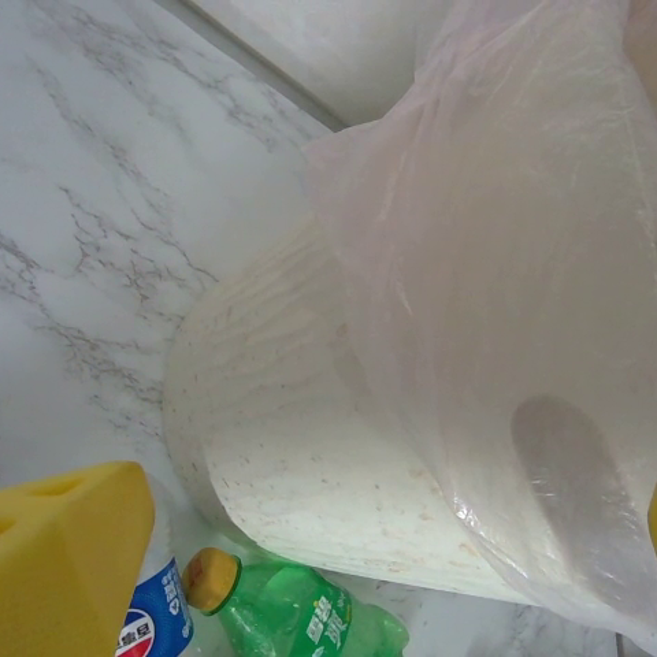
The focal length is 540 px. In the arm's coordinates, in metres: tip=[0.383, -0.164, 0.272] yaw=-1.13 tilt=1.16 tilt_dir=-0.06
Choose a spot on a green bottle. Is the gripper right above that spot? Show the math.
Green bottle: pixel (277, 608)
Where the gripper would land: (6, 532)
Offset right in the picture ≈ 0.130 m
Offset up in the picture ≈ -0.035 m
Picture right, in the arm's axes = (cos(yaw), sin(yaw)) = (cos(-1.13), sin(-1.13)) = (0.427, -0.904)
Picture up, in the arm's axes = (-sin(yaw), cos(yaw)) = (0.904, 0.427)
Move = offset right × picture right + offset up × picture up = 0.130 × (0.427, -0.904) + (-0.035) × (0.904, 0.427) = (0.024, -0.132) m
New position = tip + move = (0.383, -0.164) + (0.024, -0.132) = (0.407, -0.296) m
Length of the move = √(0.024² + (-0.132)²) = 0.134 m
Lined up (within 0.02 m)? 0.134 ≥ 0.02, so no
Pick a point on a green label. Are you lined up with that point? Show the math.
Green label: pixel (325, 623)
Where the gripper would land: (6, 532)
Offset right in the picture ≈ 0.154 m
Offset up in the picture ≈ -0.043 m
Picture right, in the arm's axes = (cos(yaw), sin(yaw)) = (cos(-1.13), sin(-1.13)) = (0.427, -0.904)
Picture up, in the arm's axes = (-sin(yaw), cos(yaw)) = (0.904, 0.427)
Move = offset right × picture right + offset up × picture up = 0.154 × (0.427, -0.904) + (-0.043) × (0.904, 0.427) = (0.027, -0.158) m
New position = tip + move = (0.383, -0.164) + (0.027, -0.158) = (0.410, -0.322) m
Length of the move = √(0.027² + (-0.158)²) = 0.160 m
Lined up (within 0.02 m)? 0.160 ≥ 0.02, so no
